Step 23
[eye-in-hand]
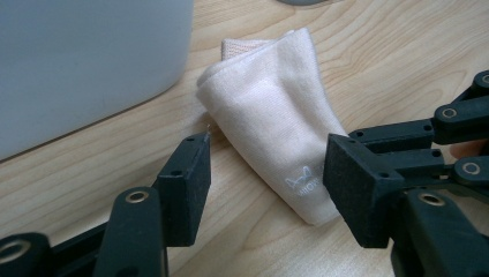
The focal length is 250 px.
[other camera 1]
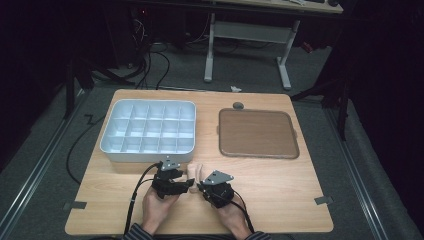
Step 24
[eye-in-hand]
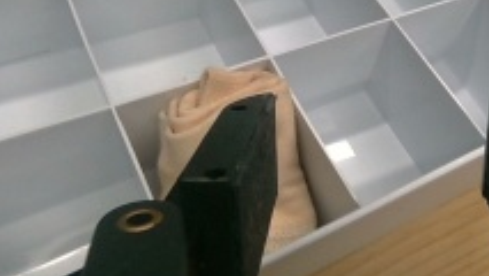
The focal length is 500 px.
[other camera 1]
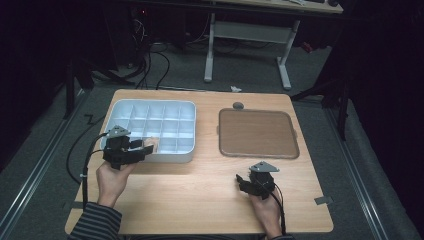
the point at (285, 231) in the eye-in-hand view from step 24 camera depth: 7.6 in.
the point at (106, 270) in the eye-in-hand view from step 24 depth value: 2.5 in.
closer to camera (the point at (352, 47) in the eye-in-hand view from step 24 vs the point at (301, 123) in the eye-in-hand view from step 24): The point at (301, 123) in the eye-in-hand view from step 24.
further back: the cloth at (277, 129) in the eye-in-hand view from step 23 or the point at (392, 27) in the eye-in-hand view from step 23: The point at (392, 27) in the eye-in-hand view from step 23.
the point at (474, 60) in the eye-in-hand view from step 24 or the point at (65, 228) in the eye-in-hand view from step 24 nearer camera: The point at (65, 228) in the eye-in-hand view from step 24.
